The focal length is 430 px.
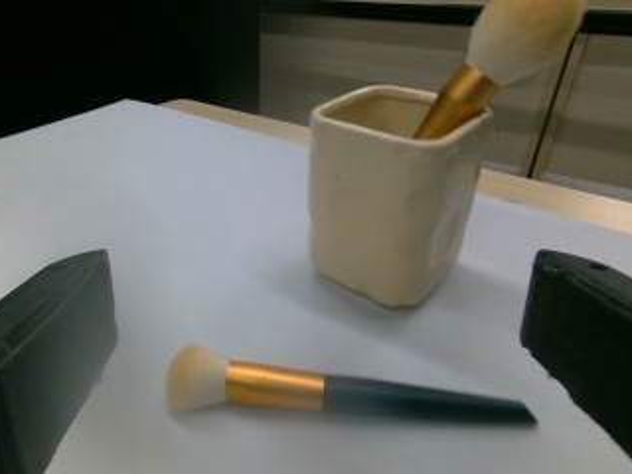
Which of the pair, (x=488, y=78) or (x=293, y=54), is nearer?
(x=488, y=78)

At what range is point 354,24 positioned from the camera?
1.479 meters

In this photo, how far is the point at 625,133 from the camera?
124.5 cm

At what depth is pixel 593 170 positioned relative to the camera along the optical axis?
1.331 meters

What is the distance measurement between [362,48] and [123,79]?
81.6 centimetres

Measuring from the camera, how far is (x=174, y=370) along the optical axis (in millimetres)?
198

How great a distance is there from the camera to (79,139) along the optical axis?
496 mm

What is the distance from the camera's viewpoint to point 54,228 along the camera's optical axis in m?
0.334

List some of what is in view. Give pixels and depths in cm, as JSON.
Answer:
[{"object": "cream square cup", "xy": [395, 194], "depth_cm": 21.8}]

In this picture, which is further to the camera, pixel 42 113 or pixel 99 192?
pixel 42 113

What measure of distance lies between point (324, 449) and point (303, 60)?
1658 millimetres

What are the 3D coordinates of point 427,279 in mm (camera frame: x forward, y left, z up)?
(255, -64, -25)

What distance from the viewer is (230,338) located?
0.242 metres

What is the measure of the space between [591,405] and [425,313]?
0.624 feet

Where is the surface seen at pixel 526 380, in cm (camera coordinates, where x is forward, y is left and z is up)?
(22.4, -10.5, -7.2)

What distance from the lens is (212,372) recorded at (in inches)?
7.75

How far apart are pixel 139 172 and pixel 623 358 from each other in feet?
1.387

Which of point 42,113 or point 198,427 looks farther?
point 42,113
